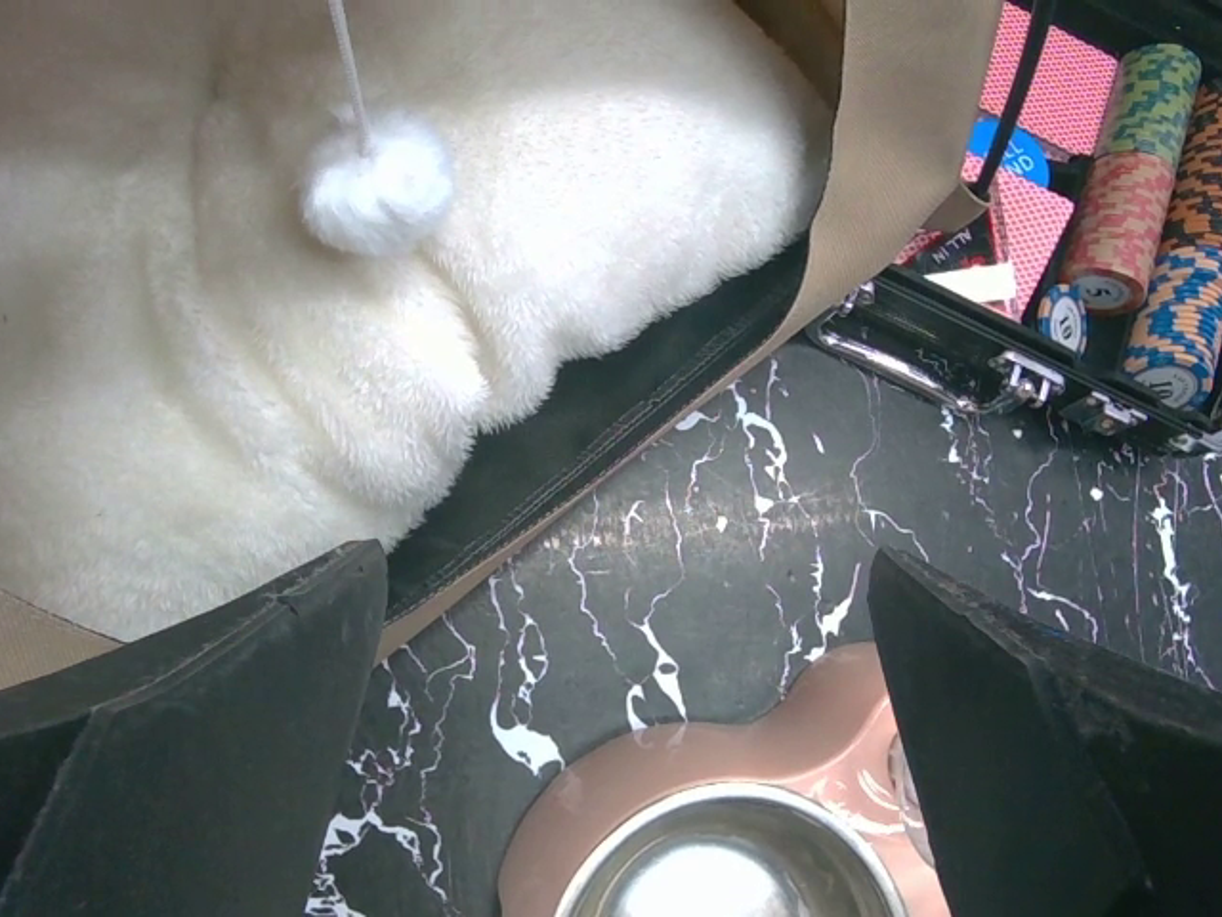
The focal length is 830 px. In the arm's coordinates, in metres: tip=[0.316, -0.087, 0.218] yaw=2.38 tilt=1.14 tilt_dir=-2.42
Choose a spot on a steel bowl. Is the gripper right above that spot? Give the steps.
Steel bowl: at (734, 849)
Where the gripper would land: (536, 627)
Offset right in the image ~ 0.079 m
Offset up in the image ~ -0.085 m
Image right, in the arm's axes = (cos(yaw), sin(yaw)) = (cos(2.38), sin(2.38)) = (-0.724, 0.690)
Image up, in the arm's axes = (-sin(yaw), cos(yaw)) = (-0.690, -0.724)
Move = offset right * image right + offset up * image up = 0.079 * (-0.724, 0.690) + (-0.085) * (-0.690, -0.724) = (0.001, 0.116) m
Target = tip + move = (0.316, -0.087) + (0.001, 0.116) = (0.317, 0.029) m
Distance to move = sqrt(0.001**2 + 0.116**2) = 0.116 m
Lined up (within 0.02 m)? 0.116 >= 0.02, so no
